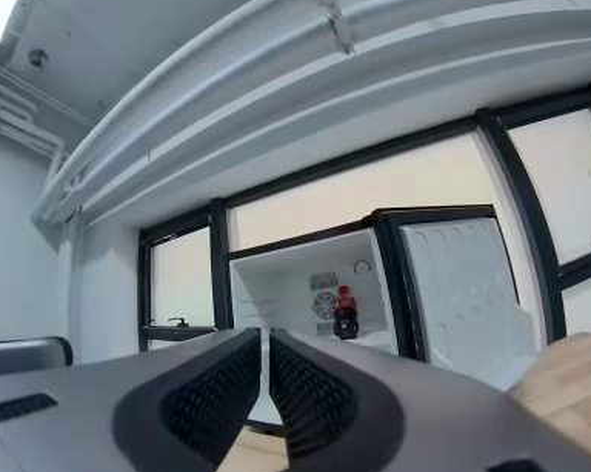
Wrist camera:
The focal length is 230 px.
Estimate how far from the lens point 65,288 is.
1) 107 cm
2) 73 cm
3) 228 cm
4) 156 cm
4) 156 cm
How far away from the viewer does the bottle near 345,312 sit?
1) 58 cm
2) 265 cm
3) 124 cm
1) 58 cm
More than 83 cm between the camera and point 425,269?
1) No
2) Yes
1) No
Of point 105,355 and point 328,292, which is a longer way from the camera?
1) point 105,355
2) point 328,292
1) point 105,355
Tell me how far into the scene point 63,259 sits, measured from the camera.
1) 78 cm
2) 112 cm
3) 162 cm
3) 162 cm
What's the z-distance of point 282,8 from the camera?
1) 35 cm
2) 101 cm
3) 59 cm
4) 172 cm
3) 59 cm
